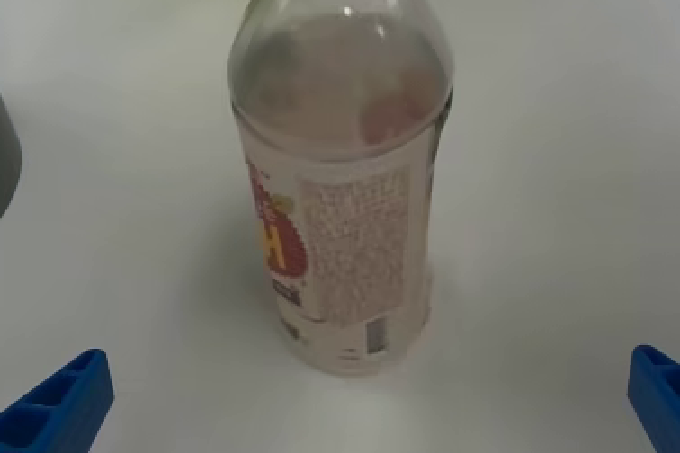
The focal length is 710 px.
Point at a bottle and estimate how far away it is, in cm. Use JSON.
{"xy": [340, 94], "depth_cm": 18.8}
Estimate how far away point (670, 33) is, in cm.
44.9
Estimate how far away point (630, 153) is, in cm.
38.4
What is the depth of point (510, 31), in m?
0.452
